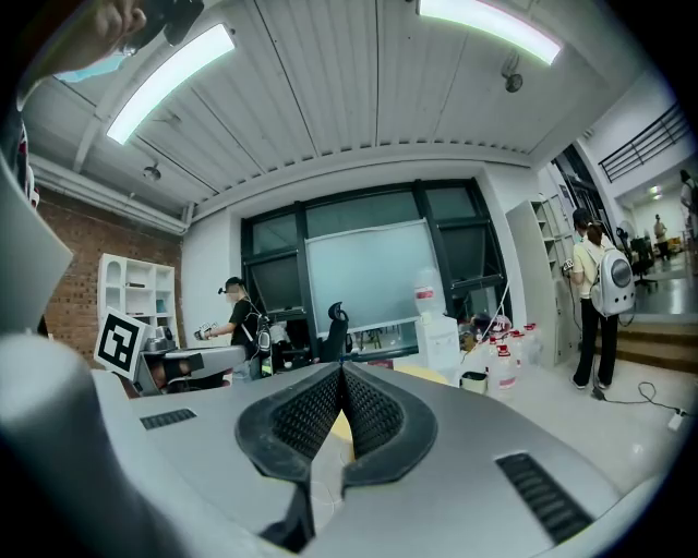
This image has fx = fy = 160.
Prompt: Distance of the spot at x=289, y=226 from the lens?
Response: ~7.2 ft

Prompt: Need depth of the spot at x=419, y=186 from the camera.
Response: ~6.2 ft

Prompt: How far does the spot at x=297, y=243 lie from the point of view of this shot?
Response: ~6.5 ft

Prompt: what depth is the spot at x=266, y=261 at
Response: ~6.8 ft

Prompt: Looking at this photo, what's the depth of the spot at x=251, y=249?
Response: ~7.4 ft

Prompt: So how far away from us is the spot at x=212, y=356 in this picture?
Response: ~0.5 ft

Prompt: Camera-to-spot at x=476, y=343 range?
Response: ~4.9 ft

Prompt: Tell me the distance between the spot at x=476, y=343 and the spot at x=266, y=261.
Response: ~8.9 ft

